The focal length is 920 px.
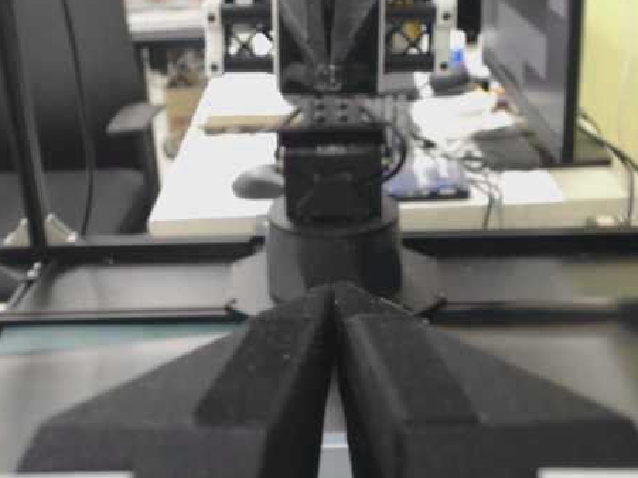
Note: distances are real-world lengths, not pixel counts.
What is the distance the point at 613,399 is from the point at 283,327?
0.582 meters

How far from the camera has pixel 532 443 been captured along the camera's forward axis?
8.1 cm

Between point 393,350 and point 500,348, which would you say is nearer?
point 393,350

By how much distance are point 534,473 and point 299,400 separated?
0.036m

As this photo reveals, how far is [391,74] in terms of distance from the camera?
57.1 centimetres

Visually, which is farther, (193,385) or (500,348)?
(500,348)

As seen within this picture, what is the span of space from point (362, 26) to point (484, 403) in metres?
0.468

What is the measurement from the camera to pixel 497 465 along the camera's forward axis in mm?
79

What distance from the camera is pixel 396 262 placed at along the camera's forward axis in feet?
2.465

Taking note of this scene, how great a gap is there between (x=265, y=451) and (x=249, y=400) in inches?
0.41

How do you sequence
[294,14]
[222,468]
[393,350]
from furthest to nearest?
[294,14] → [393,350] → [222,468]

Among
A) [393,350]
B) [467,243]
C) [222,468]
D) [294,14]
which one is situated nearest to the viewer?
[222,468]

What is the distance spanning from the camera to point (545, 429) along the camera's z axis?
0.272ft

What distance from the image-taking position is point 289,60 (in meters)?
0.554

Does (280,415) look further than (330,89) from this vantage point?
No

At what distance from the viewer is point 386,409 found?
0.091 m

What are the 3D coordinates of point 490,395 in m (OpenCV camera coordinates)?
(0.018, 0.016, 0.094)

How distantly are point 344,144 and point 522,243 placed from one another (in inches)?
10.94

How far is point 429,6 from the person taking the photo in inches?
22.16

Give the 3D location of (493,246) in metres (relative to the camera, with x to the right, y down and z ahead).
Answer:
(0.168, 0.008, 0.887)

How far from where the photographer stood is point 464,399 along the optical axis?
0.092m

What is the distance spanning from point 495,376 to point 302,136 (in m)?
0.594

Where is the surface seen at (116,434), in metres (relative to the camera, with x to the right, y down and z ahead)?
(-0.018, 0.018, 0.083)
